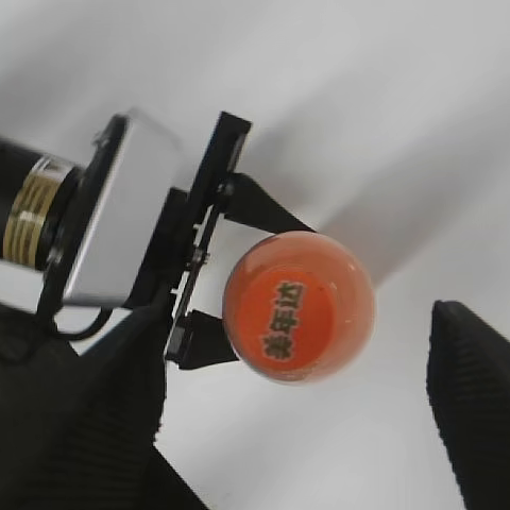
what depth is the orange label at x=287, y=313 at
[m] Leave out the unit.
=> 0.150
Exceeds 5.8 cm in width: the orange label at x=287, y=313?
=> no
